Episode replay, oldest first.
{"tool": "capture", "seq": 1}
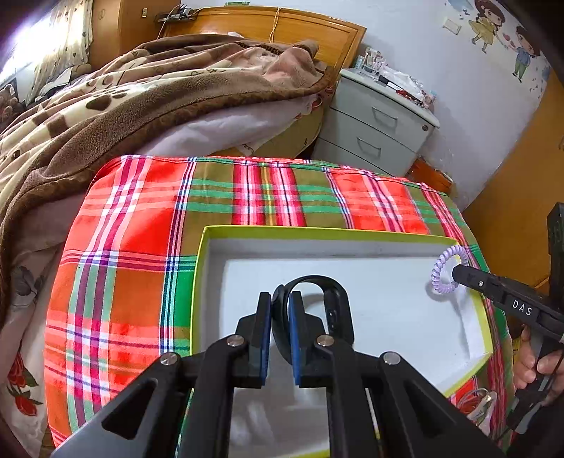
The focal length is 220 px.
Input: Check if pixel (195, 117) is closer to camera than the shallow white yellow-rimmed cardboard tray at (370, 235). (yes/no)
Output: No
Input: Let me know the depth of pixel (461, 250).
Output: 0.158 m
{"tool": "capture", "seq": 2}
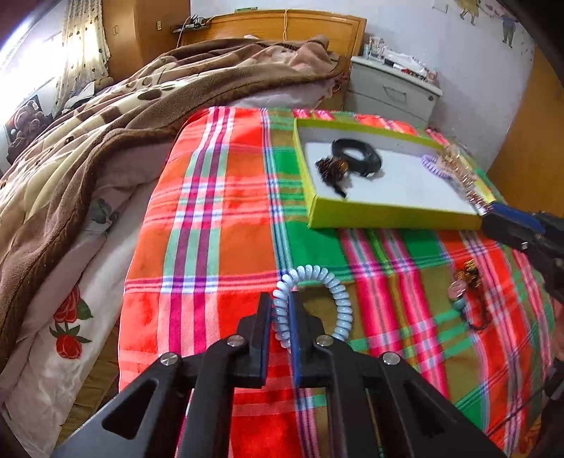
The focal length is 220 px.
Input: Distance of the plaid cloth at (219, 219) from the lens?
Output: 0.176 m
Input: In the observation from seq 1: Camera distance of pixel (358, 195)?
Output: 0.240 m
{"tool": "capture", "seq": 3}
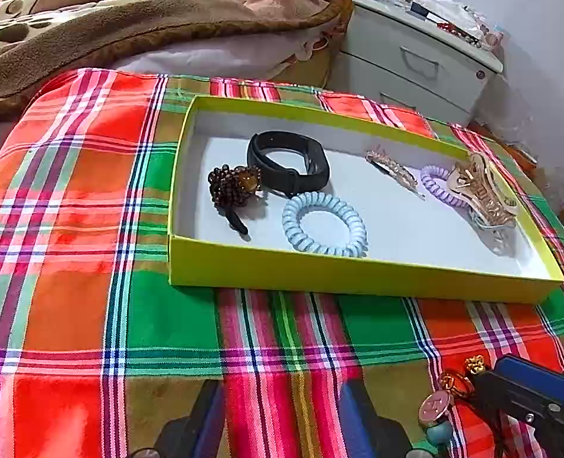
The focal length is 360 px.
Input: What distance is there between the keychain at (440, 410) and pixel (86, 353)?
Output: 0.166 m
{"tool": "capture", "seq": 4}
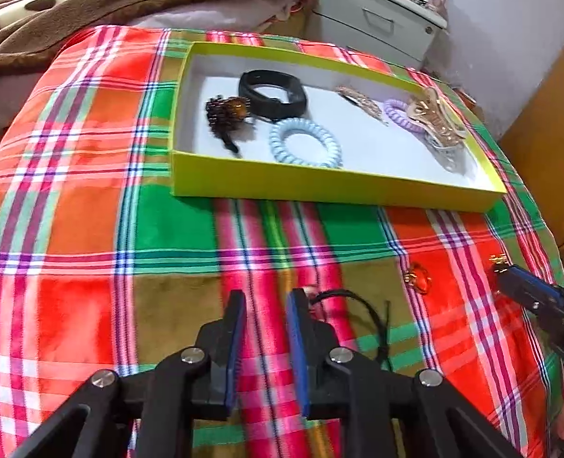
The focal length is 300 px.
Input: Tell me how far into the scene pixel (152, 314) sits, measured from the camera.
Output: 0.122 m
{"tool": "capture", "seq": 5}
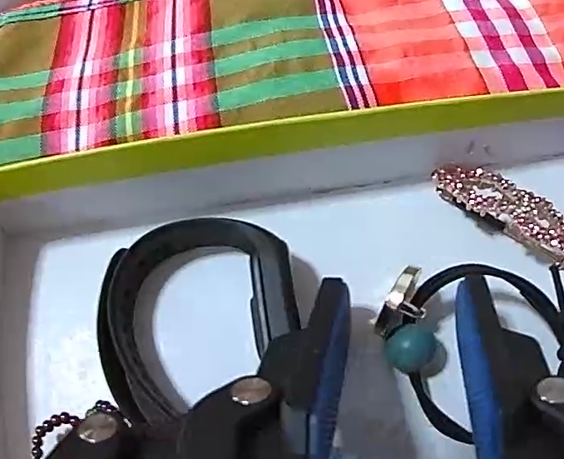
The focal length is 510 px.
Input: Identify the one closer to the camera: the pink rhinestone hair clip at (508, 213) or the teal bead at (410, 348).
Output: The teal bead
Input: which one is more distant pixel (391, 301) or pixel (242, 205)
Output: Pixel (242, 205)
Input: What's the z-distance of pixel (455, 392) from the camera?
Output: 0.127 m
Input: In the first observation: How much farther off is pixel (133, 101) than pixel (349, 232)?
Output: 0.077 m
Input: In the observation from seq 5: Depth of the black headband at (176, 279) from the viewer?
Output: 0.145 m
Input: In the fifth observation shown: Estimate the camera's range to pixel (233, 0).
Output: 0.190 m
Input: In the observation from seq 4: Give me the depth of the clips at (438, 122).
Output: 0.242 m
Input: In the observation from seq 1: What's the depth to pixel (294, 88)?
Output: 0.481 m
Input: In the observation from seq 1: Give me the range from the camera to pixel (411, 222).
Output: 0.241 m
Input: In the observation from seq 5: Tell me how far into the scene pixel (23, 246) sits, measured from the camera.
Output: 0.149 m
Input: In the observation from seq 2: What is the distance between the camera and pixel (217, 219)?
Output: 0.175 m
